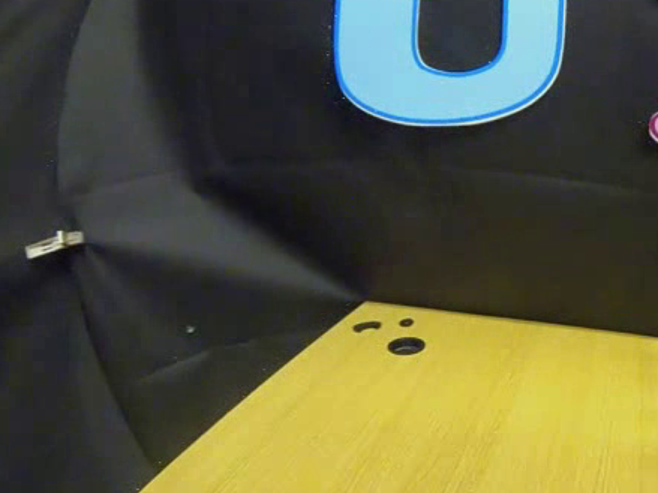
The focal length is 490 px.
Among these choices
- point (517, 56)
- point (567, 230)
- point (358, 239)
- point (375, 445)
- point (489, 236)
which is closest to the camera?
point (375, 445)

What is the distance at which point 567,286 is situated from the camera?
0.59 meters

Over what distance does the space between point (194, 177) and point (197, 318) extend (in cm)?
26.5

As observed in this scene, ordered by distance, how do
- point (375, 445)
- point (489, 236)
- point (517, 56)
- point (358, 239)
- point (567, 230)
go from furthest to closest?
point (358, 239) → point (489, 236) → point (567, 230) → point (517, 56) → point (375, 445)

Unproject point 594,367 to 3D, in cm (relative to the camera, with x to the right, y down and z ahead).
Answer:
(33.7, 17.1, 52.5)

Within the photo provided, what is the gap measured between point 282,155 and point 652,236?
20.95 inches

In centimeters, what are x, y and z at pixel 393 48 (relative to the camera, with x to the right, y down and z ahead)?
(5.5, -29.0, 57.3)

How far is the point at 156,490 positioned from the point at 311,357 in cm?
31.6

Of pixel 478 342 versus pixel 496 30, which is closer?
pixel 496 30

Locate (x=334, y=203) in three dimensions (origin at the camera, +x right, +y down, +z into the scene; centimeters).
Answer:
(0.6, -7.3, 71.8)

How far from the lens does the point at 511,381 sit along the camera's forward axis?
1.728 feet

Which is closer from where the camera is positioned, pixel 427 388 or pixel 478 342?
pixel 427 388

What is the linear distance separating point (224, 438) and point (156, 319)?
351 millimetres

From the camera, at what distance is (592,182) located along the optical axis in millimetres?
515

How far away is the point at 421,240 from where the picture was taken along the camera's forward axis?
679mm

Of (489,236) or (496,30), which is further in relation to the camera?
(489,236)

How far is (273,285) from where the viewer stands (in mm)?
819

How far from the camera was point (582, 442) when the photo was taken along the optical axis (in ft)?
1.27

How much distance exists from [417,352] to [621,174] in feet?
1.25

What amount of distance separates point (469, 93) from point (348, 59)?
17.4 centimetres

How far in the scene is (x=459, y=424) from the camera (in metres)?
0.46

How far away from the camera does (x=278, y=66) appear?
666mm

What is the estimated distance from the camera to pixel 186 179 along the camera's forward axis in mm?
800
